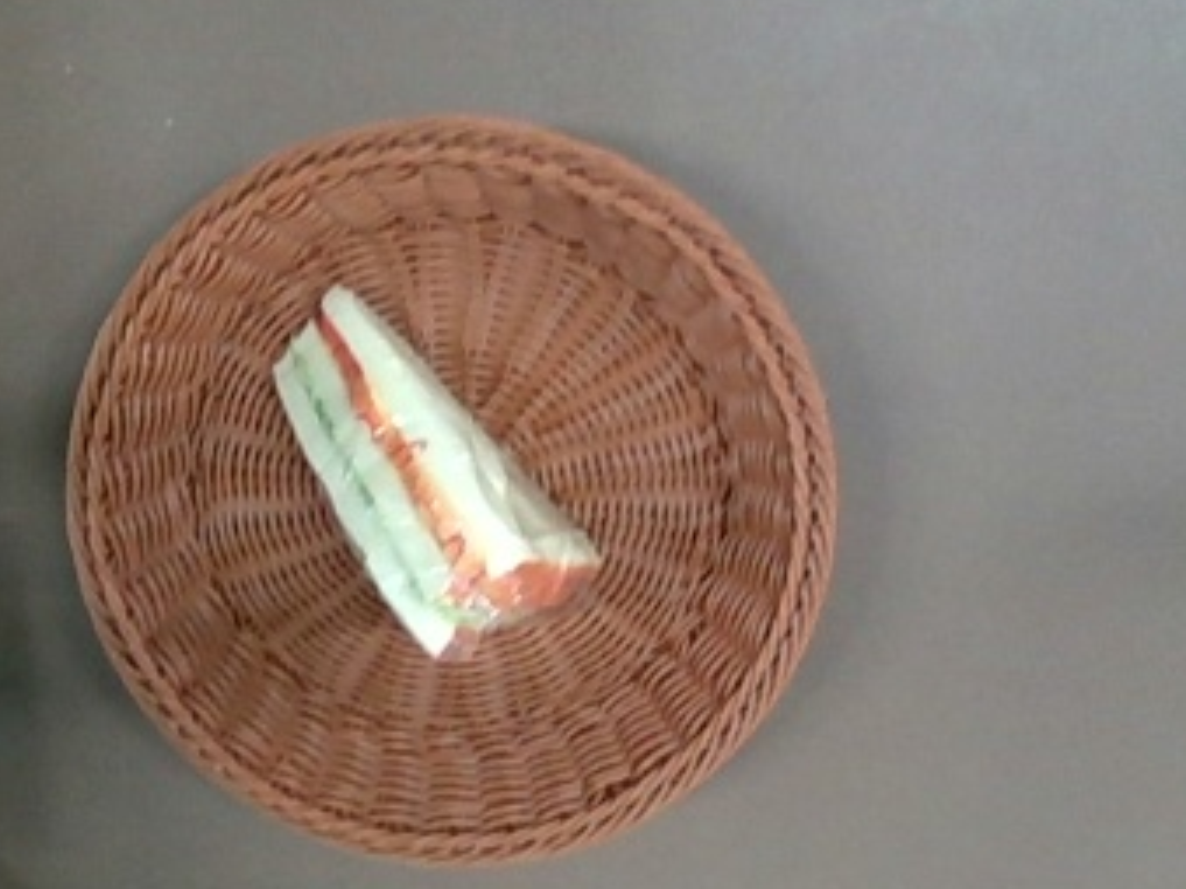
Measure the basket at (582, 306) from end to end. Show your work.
Physical size ≈ 29.0 cm
Opposite edges: (71, 491), (834, 491)
Apparent size = 834 − 71 = 763 px
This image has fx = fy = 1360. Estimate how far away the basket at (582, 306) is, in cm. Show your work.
Distance = focal length × physical size ÷ apparent size = 1360 × 29.0 ÷ 763 = 51.7 cm
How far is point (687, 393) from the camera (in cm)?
55.0
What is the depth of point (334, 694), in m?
0.582
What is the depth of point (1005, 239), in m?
0.543
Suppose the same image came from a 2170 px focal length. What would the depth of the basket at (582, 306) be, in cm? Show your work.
Distance = focal length × physical size ÷ apparent size = 2170 × 29.0 ÷ 763 = 82.5 cm
